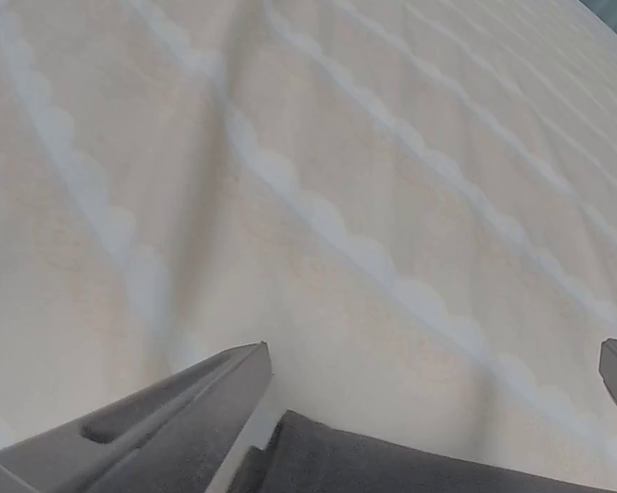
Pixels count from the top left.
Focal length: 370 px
(1) In three-dimensional space, how far apart are the point at column 441, row 356 and the point at column 452, row 320 in metres? Just the number.
Solution: 0.018
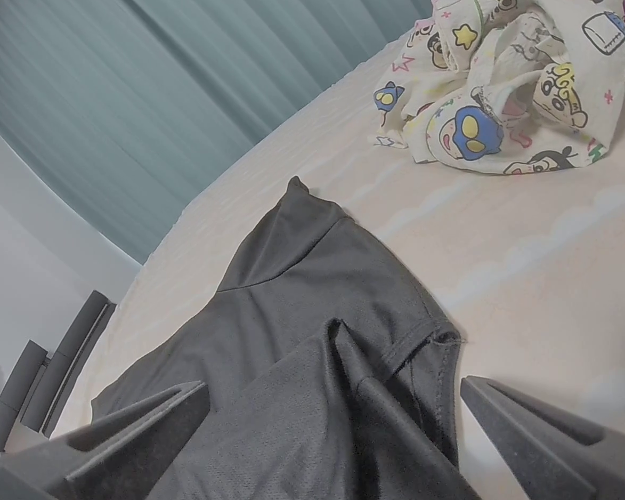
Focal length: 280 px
(2) In three-dimensional space, how far apart are the point at column 424, row 6 and the point at column 289, row 55 in metres? Just the number.
Solution: 0.746
